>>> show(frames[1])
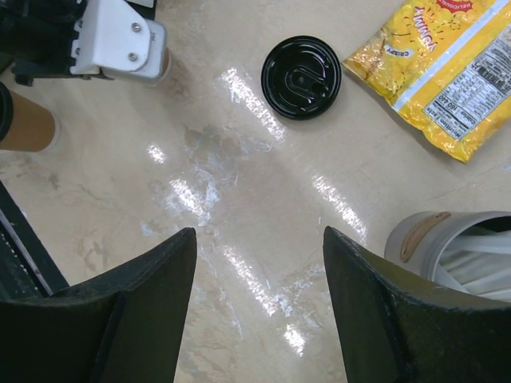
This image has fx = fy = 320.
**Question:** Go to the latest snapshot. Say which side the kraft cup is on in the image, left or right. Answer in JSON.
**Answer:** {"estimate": "right"}

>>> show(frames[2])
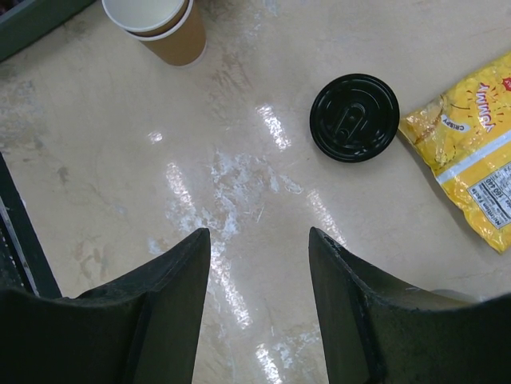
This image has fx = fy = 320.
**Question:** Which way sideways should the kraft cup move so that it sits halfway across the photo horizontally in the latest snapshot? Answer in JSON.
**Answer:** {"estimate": "right"}

